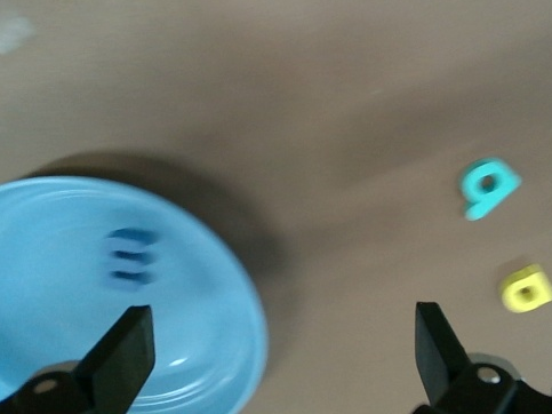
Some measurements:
To face the blue plate located at (x=25, y=324) head-on, the hand should translate 0.172 m to the left and 0.061 m down.
The blue plate located at (x=25, y=324) lies ahead of the gripper tips, along the gripper axis, by 0.108 m.
